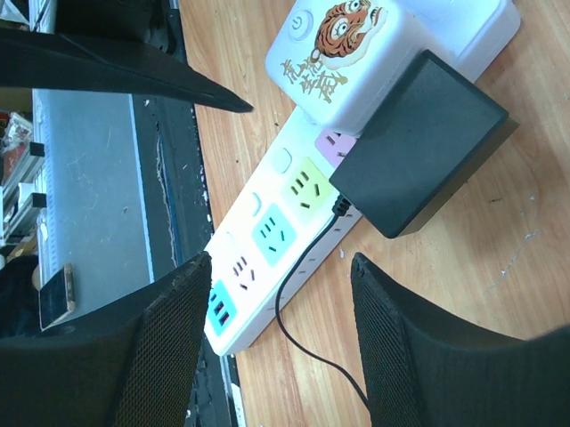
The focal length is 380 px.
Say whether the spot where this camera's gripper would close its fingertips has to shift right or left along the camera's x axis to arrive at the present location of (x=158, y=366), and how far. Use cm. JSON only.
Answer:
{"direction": "left", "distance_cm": 2.8}

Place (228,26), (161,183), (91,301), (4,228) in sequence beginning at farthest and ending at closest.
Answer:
(4,228) → (91,301) → (161,183) → (228,26)

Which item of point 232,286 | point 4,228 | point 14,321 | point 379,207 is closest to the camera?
point 379,207

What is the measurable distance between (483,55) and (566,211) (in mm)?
86

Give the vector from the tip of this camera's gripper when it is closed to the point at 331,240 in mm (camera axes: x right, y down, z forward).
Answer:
(33, -1, 104)

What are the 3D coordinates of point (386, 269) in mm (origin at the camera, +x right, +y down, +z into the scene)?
(64, 35, 239)

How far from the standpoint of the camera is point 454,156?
0.150 meters

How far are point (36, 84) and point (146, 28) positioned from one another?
2.86 inches

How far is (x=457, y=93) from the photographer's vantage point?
14.7 cm

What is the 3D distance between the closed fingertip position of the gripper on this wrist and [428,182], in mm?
70

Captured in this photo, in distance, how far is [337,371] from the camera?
26.1cm

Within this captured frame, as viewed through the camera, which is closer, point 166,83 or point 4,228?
point 166,83

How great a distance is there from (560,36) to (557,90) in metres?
0.026

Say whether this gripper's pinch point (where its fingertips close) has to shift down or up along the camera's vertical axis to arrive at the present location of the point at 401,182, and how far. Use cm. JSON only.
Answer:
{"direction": "up", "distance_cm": 3.2}

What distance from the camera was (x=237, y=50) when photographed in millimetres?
357

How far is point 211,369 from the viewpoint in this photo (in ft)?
1.194

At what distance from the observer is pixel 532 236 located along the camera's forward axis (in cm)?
18.4

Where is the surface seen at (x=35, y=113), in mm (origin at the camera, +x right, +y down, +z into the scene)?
(-560, -225, 868)

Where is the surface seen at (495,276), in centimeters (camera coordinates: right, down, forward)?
(10.9, 3.3, 19.5)

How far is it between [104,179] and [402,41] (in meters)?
0.513

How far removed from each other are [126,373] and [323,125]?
0.123m

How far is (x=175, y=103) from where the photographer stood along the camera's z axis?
430 mm

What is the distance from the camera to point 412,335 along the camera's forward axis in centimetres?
7.1

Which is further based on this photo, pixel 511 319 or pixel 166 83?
pixel 511 319

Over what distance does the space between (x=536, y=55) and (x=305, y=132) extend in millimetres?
133

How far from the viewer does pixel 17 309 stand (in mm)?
1021

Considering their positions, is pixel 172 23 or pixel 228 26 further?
pixel 172 23
